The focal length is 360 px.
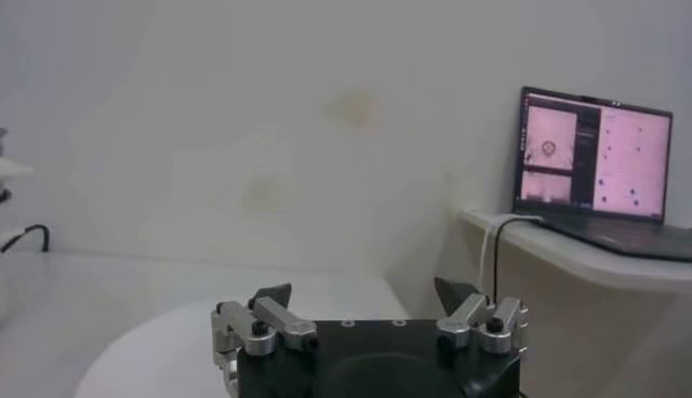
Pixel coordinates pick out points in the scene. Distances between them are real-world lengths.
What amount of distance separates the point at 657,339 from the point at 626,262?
60.7cm

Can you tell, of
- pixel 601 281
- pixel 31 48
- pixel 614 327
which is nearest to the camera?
pixel 601 281

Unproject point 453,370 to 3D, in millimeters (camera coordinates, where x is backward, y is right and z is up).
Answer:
(-136, 40, -63)

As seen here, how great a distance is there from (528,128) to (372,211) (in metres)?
0.351

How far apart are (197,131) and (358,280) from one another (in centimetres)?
40.2

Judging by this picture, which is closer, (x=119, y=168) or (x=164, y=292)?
(x=164, y=292)

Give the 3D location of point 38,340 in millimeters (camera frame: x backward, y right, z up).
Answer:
(-387, -340, -147)

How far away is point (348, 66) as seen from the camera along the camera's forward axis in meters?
0.656

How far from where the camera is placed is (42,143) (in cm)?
61.2

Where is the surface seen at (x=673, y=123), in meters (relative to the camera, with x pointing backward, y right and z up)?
(-0.773, 0.710, 0.179)

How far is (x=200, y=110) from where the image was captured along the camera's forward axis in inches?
24.81

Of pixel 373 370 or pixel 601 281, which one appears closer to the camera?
pixel 373 370

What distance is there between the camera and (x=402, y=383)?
0.409ft

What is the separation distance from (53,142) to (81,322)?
36.5 cm

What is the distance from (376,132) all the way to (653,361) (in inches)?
33.46

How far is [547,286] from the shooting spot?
760mm

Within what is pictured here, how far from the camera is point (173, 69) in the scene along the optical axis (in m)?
0.617

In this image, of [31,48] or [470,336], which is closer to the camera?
[470,336]

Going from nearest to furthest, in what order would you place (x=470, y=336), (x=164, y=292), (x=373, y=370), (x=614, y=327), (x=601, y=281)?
1. (x=373, y=370)
2. (x=470, y=336)
3. (x=601, y=281)
4. (x=164, y=292)
5. (x=614, y=327)

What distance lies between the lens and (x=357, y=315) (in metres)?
0.541

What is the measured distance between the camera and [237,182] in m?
0.655

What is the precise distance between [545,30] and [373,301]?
0.628 m

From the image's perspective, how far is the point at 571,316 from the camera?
780 millimetres
